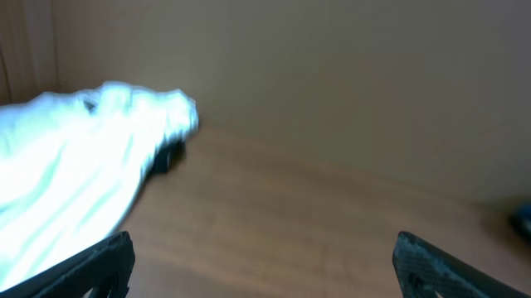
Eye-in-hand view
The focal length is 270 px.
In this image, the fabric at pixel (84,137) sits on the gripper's left.
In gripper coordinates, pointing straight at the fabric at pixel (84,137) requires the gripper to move down.
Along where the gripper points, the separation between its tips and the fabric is 30.1 centimeters.
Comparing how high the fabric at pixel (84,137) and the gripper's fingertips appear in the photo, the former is higher.
